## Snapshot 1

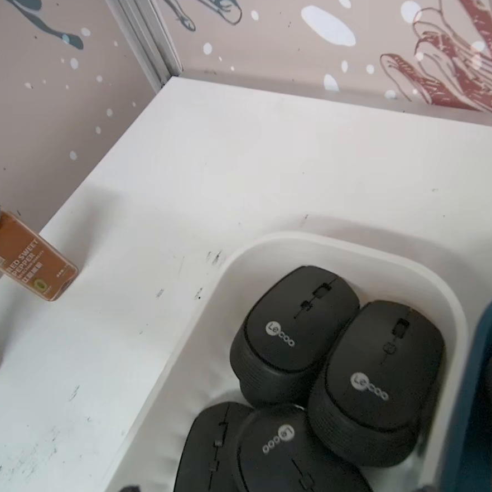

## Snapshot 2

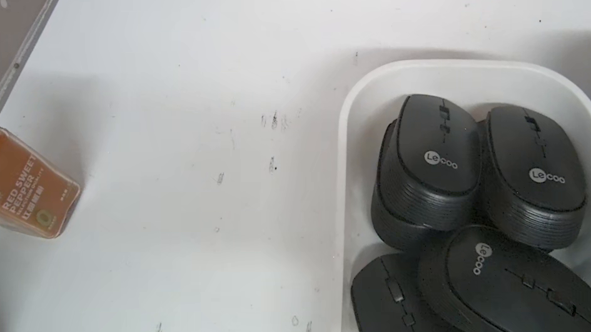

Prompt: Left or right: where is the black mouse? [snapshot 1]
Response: right

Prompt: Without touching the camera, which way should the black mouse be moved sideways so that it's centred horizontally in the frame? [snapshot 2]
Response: left

